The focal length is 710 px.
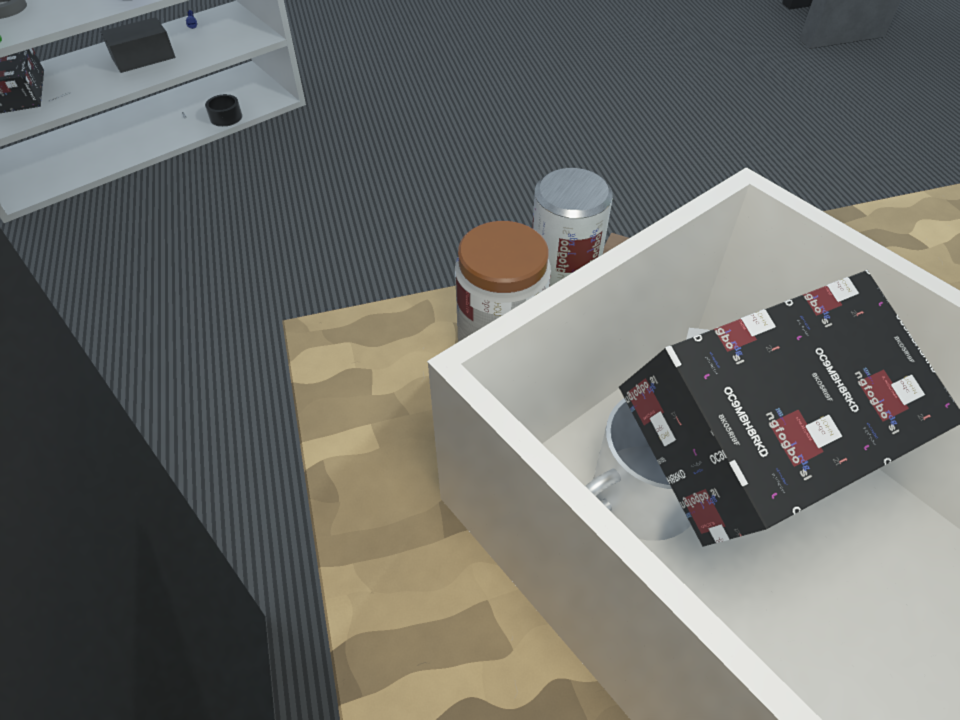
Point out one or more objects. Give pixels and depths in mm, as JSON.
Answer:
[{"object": "can", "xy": [572, 218], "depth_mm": 582}]

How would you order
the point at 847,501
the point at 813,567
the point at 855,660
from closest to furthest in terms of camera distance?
the point at 855,660 < the point at 813,567 < the point at 847,501

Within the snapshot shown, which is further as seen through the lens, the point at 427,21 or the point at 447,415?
the point at 427,21

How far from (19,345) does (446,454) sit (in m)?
0.328

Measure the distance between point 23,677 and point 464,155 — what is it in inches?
69.46

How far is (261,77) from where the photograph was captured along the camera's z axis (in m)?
2.235

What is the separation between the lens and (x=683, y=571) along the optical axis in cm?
51.0

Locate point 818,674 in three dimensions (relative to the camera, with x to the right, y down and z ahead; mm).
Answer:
(223, 207, 466)

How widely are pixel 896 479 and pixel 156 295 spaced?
1.564 meters

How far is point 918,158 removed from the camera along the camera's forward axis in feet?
6.516

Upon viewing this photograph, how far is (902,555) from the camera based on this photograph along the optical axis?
51.7 cm

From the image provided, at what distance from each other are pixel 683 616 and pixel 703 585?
19.6 cm

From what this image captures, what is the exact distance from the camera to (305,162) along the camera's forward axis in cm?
198.1

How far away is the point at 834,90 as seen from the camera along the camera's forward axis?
2.211 metres

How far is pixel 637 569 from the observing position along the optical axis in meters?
0.338

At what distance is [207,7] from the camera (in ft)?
8.450

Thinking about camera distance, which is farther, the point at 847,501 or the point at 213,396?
the point at 213,396

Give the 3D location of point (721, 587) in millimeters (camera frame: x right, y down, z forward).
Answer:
(172, 162, 503)
